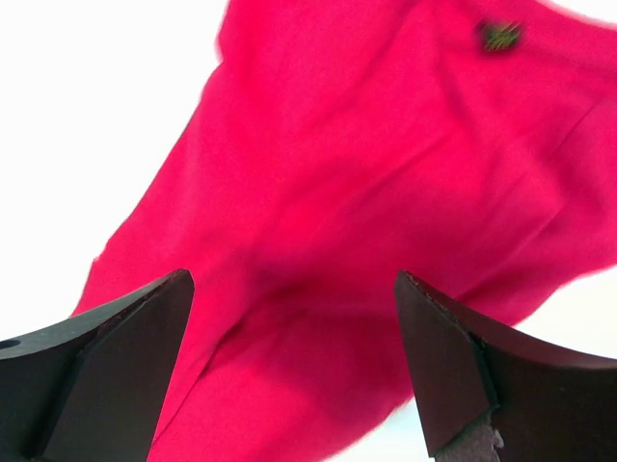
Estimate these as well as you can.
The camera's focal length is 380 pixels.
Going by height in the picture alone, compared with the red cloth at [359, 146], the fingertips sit lower.
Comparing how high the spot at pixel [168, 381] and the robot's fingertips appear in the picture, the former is lower.
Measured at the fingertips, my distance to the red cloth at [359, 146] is 0.081m.
